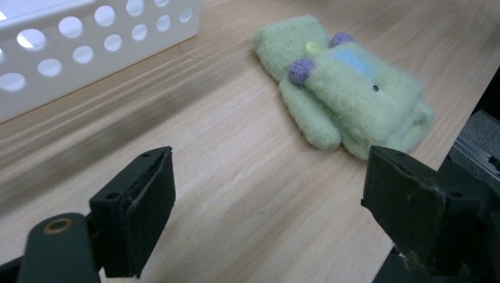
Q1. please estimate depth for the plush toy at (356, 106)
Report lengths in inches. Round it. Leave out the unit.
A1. 5

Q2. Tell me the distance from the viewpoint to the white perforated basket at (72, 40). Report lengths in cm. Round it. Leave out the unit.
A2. 11

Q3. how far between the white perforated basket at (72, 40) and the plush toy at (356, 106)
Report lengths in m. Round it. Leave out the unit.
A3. 0.14

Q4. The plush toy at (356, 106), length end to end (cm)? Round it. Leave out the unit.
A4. 12

